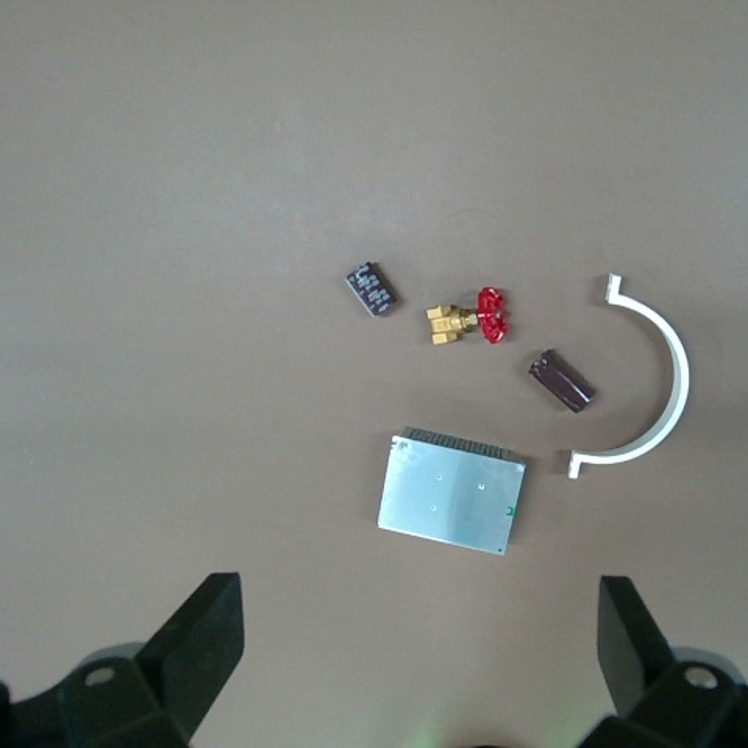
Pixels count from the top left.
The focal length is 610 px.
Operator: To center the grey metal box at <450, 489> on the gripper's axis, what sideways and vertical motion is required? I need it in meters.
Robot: The sideways and vertical offset from the gripper's axis to the grey metal box at <450, 489> is 0.002 m right and 0.081 m down.
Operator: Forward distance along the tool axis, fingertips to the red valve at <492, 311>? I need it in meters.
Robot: Approximately 0.390 m.
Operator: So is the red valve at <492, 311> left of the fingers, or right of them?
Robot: I'm going with right.
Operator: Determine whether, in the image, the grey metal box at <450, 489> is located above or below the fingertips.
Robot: In the image, the grey metal box at <450, 489> is above the fingertips.
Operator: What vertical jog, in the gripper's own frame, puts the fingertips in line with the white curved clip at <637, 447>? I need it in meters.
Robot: Shift 0.038 m down.
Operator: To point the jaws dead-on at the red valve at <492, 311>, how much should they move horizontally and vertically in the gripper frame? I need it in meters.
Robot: To center the red valve at <492, 311> on the tool axis, the gripper moves 0.041 m right and 0.090 m up.
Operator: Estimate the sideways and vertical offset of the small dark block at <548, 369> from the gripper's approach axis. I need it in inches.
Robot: The gripper should go 3.7 in right and 1.4 in up.
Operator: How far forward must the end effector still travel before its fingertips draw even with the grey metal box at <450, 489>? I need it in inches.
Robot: Still 16.5 in.
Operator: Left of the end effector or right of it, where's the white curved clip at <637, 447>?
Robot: Right, no doubt.
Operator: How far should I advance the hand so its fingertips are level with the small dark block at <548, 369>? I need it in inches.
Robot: 16.1 in in the pointing direction.
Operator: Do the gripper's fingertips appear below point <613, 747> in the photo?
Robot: No.
